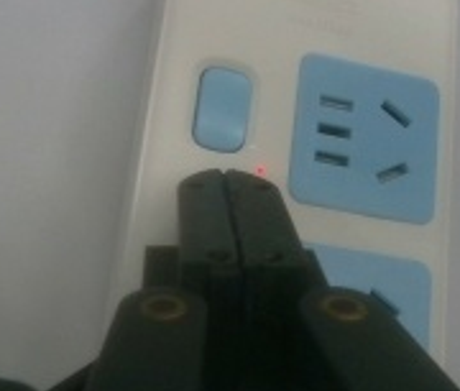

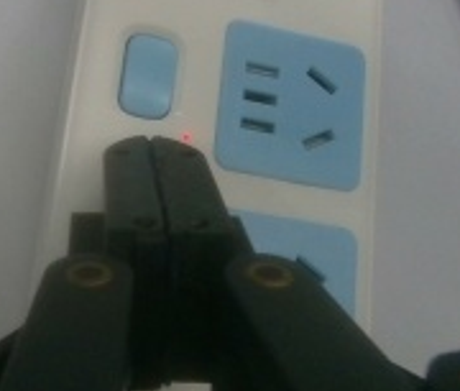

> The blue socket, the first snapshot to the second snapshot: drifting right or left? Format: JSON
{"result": "left"}
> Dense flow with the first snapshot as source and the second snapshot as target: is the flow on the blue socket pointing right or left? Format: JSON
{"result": "left"}
